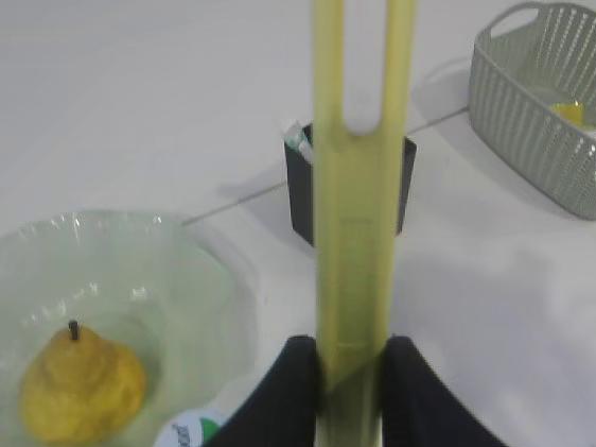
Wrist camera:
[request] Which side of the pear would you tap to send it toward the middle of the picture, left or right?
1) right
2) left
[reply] 2
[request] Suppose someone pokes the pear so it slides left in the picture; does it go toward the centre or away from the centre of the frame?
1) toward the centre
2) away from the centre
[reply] 2
